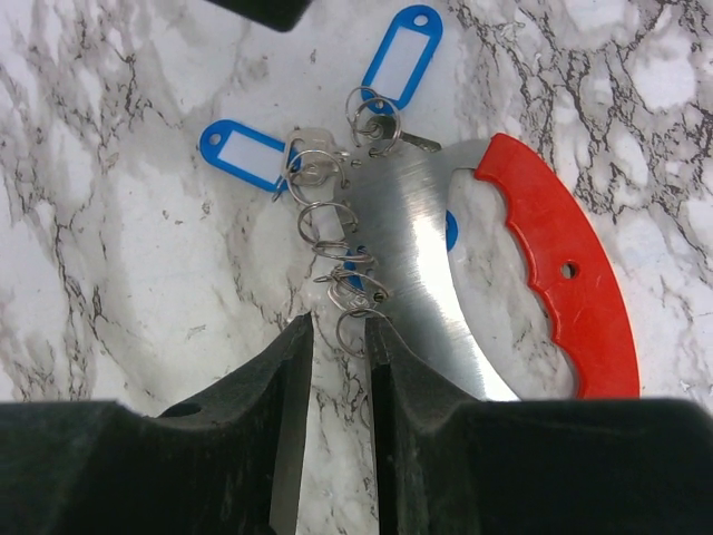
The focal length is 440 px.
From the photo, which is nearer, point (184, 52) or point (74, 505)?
point (74, 505)

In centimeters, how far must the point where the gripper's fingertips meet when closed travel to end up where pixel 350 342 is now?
3.4

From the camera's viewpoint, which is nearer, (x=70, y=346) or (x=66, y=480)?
(x=66, y=480)

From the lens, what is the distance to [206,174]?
19.6 centimetres

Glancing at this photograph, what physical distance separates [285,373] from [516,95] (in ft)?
0.477

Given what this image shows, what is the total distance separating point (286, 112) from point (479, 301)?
0.115 meters

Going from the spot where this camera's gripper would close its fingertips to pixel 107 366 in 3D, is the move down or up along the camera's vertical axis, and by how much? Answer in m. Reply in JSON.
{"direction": "down", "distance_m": 0.026}

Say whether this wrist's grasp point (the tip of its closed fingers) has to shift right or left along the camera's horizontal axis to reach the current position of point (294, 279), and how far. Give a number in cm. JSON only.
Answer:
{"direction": "left", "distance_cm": 2.0}

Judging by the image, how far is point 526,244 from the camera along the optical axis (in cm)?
16.8

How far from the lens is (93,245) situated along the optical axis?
8.06 inches

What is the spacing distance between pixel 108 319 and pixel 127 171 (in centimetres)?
6.9

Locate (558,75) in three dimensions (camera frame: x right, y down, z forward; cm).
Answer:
(7.9, -7.7, 17.2)

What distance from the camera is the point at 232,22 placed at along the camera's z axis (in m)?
0.198

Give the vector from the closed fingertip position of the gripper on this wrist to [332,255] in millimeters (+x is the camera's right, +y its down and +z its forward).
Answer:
(-4, -24, 33)

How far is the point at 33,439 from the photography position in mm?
32

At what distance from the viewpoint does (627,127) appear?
0.166 meters

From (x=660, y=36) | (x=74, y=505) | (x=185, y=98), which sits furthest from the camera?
(x=185, y=98)

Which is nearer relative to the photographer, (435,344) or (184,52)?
(435,344)

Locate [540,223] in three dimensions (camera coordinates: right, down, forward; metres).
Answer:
(0.070, -0.018, 0.167)

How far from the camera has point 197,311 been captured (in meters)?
0.194

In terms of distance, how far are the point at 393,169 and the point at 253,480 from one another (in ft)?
0.464

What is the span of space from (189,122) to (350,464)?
0.165 m

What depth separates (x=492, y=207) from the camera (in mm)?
174

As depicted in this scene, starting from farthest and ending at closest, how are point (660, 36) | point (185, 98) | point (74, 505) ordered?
point (185, 98) > point (660, 36) > point (74, 505)

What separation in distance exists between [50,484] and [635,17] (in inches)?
8.64

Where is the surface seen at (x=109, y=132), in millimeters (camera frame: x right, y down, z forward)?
(-118, -65, 206)

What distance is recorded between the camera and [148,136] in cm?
20.2
